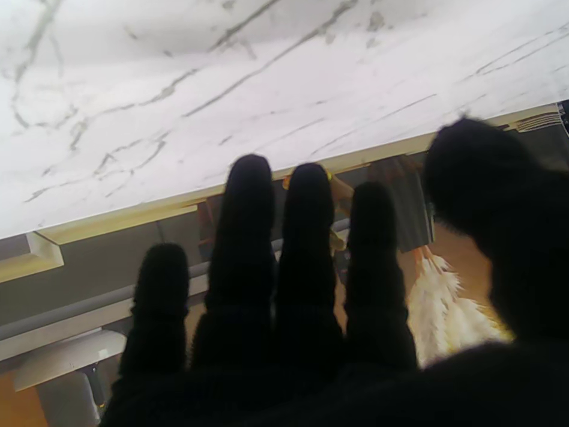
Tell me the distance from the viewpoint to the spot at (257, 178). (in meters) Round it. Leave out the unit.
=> 0.11
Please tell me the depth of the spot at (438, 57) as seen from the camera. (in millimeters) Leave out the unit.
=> 190
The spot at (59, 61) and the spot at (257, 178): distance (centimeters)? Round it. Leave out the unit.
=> 9
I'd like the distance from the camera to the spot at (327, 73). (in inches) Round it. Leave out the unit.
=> 7
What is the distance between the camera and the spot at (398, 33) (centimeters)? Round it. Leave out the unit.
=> 16
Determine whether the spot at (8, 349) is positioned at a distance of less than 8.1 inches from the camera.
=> No.
